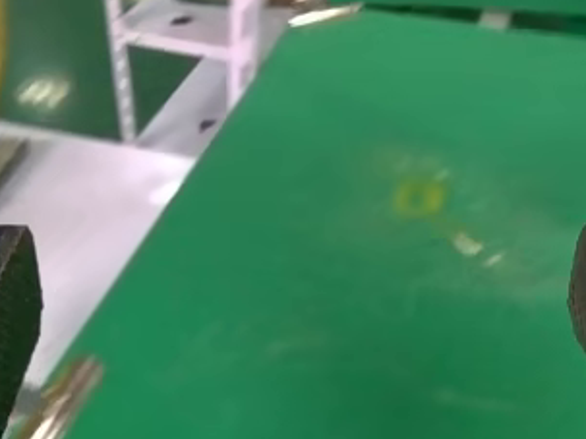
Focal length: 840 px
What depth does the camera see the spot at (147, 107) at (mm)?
2168 mm

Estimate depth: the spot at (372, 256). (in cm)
53.0 cm

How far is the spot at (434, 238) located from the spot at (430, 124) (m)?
0.140 m

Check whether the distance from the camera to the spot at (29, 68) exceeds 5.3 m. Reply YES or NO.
NO

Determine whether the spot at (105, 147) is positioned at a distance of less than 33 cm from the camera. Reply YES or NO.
NO

